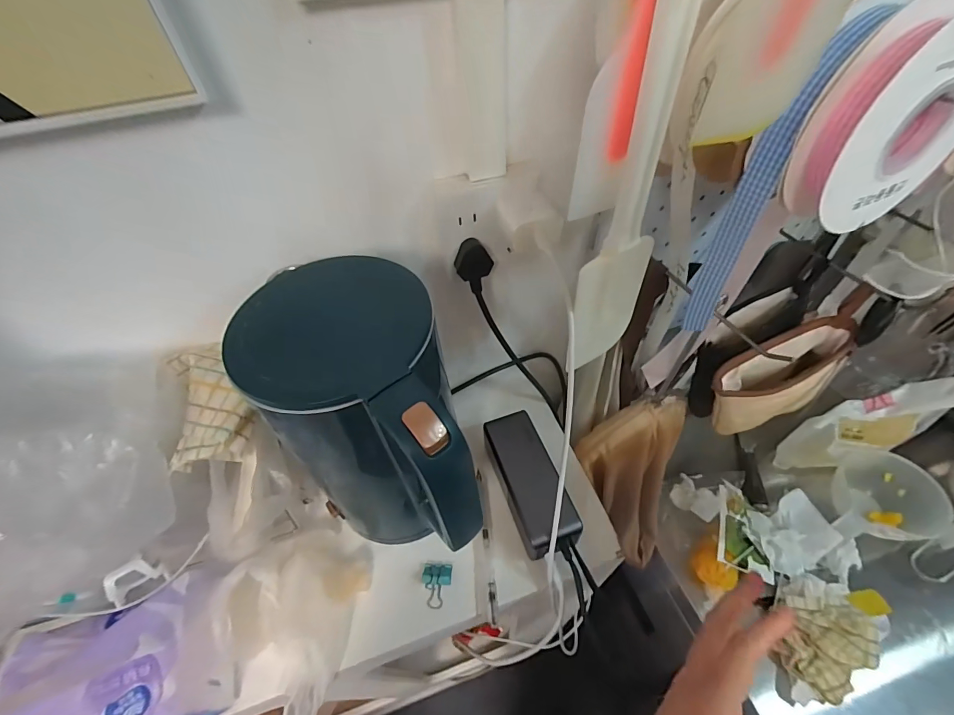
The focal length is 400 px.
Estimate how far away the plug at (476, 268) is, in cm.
37.0
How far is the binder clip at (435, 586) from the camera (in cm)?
38.0
